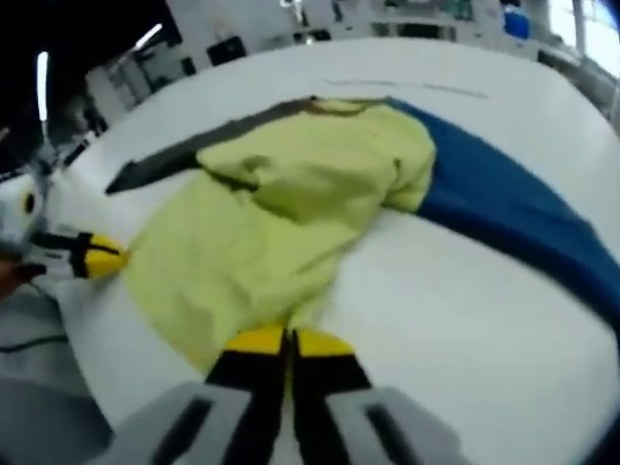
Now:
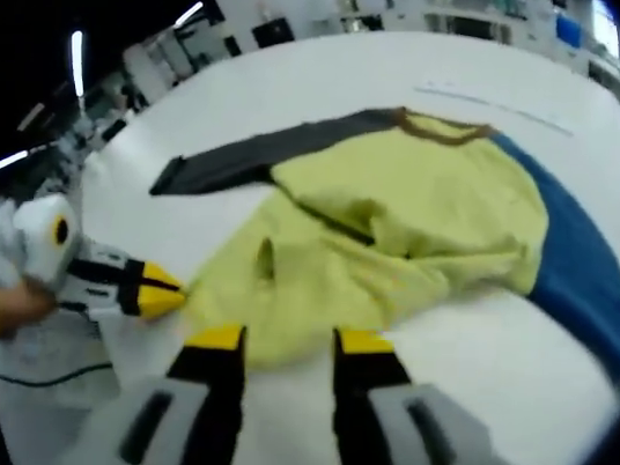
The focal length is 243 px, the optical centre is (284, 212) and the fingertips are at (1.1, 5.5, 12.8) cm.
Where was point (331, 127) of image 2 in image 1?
[251, 120]
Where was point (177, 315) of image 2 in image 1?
[119, 276]
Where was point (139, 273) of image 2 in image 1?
[87, 241]
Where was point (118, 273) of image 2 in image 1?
[71, 242]
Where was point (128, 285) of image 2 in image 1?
[79, 250]
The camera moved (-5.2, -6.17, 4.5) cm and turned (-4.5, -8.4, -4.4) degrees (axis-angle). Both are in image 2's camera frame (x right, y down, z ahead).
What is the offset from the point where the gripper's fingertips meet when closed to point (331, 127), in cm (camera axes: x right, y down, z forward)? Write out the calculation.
In image 1: (251, 120)
Lens distortion: too large to triangulate
Depth: about 30.7 cm
Right of the camera: about 6.3 cm
Down from the camera: about -11.4 cm
From the fingertips = (right, down, depth) - fingertips = (6.3, -11.4, 30.7) - (1.1, 5.5, 12.8) = (5.2, -16.9, 17.9) cm
Between the fingers? no
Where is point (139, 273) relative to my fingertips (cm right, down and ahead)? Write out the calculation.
In image 1: (87, 241)
Lens distortion: too large to triangulate
Depth: about 19.6 cm
Right of the camera: about -13.7 cm
Down from the camera: about 5.7 cm
From the fingertips = (right, down, depth) - fingertips = (-13.7, 5.7, 19.6) - (1.1, 5.5, 12.8) = (-14.8, 0.2, 6.8) cm
Between the fingers? no
